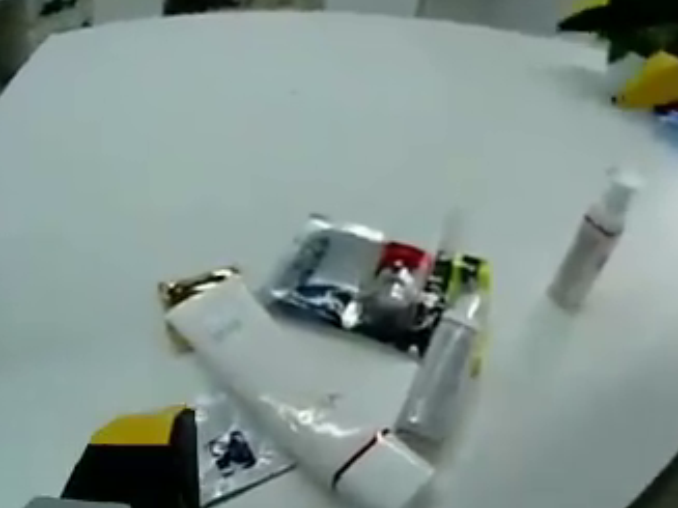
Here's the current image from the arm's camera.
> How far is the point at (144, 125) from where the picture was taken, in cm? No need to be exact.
48 cm
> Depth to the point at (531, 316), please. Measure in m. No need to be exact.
0.32 m
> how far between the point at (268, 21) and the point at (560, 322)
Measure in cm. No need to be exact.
92 cm
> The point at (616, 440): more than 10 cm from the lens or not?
yes
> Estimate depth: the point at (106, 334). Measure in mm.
269 mm
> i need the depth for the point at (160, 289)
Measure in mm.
304 mm
